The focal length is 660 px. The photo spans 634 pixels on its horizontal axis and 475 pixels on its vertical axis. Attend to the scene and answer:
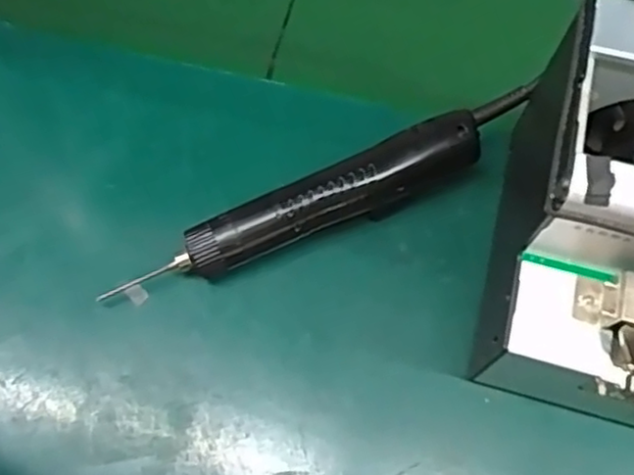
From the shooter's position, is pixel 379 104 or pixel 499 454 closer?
pixel 499 454

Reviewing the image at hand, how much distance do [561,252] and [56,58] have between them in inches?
15.50

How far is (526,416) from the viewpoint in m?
0.400

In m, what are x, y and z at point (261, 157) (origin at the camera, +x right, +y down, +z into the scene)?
(-0.039, -0.056, 0.455)

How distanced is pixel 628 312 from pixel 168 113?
0.320m

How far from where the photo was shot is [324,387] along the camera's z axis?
1.355 feet

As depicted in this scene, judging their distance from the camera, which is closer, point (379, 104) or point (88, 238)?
point (88, 238)

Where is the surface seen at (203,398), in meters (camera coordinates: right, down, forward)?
(-0.070, 0.098, 0.405)

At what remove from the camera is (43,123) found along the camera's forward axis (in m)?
0.469

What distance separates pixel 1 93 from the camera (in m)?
0.481

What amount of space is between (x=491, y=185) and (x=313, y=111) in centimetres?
13.5

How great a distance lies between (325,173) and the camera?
0.420m

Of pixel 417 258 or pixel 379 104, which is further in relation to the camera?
pixel 379 104

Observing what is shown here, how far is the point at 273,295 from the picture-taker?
431 mm

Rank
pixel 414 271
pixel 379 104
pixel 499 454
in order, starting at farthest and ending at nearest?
pixel 379 104 > pixel 414 271 > pixel 499 454

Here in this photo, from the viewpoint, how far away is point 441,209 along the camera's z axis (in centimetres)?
45.3

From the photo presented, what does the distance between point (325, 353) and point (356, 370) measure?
0.022 metres

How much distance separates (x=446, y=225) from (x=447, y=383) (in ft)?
0.343

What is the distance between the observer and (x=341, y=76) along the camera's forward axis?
1.639 ft

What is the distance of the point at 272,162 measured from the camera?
45.4 cm

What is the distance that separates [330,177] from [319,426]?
6.01 inches

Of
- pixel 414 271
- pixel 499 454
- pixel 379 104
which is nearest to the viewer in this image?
pixel 499 454

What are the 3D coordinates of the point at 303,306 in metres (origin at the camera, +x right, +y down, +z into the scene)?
(-0.009, 0.044, 0.430)
